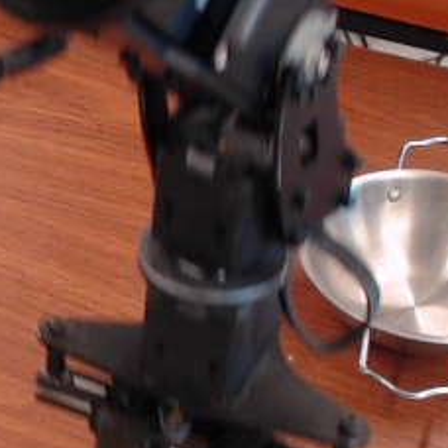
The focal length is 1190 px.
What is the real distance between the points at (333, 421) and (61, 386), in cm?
8.5
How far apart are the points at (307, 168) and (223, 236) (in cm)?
2.7
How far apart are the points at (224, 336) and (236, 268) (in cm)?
2.4
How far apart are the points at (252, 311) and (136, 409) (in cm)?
5.6
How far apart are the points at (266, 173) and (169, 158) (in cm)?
2.5
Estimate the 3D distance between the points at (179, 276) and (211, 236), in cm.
1.5
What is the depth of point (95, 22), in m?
0.206
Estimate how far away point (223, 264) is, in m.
0.304
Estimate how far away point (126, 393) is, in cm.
35.8
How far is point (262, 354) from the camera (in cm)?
35.3
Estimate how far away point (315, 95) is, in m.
0.274
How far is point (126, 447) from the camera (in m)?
0.358
